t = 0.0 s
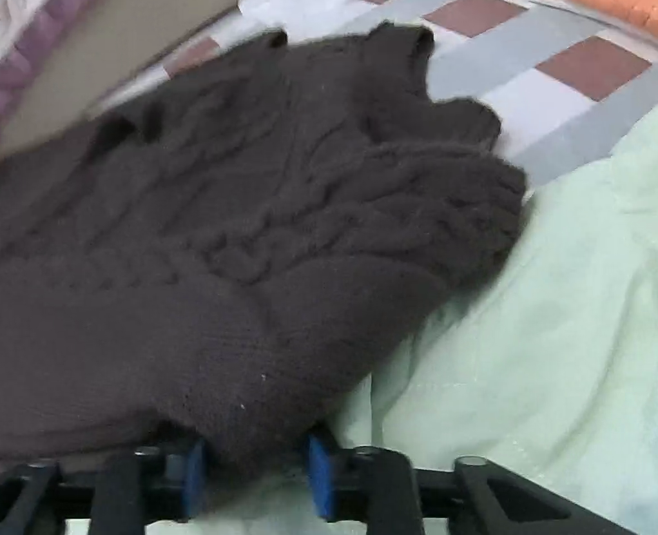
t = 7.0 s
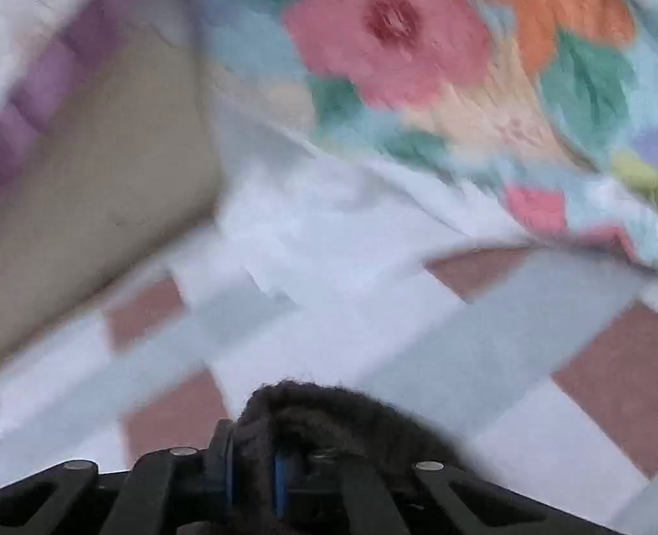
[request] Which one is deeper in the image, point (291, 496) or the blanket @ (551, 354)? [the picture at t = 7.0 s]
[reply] The farther one is the blanket @ (551, 354).
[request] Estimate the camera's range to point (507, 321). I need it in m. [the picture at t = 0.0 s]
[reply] It's about 0.155 meters away.
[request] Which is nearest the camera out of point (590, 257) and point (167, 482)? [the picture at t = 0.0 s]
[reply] The closer one is point (167, 482).
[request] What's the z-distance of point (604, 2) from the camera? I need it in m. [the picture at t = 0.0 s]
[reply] About 0.255 meters from the camera.
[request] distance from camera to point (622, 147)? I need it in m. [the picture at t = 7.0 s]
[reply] I'd estimate 0.230 meters.
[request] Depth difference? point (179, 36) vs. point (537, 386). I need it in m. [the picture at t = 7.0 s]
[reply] About 0.145 meters further away.
